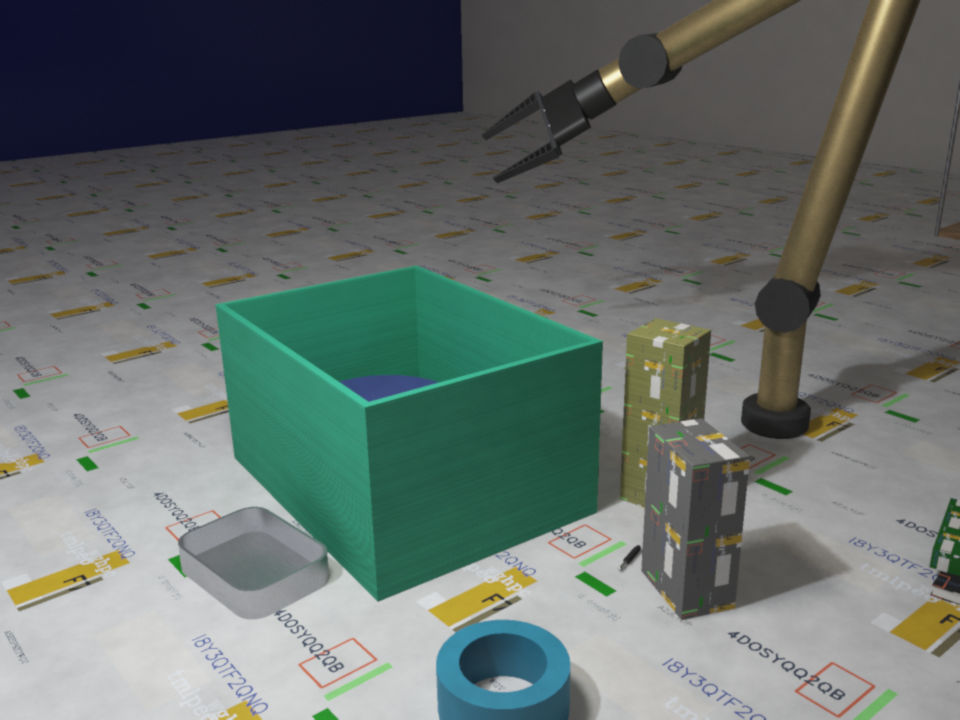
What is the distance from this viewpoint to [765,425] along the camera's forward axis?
1.292m

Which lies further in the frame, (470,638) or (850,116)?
(850,116)

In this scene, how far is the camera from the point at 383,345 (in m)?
1.343

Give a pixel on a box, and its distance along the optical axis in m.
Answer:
(659, 391), 1.064 m

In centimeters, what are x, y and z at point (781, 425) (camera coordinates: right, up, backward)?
(41.6, -9.0, -128.4)

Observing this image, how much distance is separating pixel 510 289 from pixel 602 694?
48.61 inches

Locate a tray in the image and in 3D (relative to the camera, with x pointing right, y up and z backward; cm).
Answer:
[254, 562], at (-24.8, -22.3, -102.6)

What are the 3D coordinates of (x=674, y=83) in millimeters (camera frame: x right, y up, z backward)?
(825, 1173, -3949)

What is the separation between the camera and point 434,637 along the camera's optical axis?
0.905 metres

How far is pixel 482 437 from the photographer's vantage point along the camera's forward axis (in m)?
0.977

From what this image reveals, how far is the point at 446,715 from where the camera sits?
2.563 ft

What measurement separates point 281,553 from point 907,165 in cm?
295.1

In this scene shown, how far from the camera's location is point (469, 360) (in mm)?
1267

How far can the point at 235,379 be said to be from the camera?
118.7 cm

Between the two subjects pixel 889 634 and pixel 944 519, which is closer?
pixel 889 634

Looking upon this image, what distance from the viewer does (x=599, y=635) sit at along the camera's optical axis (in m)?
0.904

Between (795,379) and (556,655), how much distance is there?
2.121ft

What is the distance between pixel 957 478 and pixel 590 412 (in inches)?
19.88

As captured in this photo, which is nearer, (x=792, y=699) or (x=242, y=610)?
(x=792, y=699)
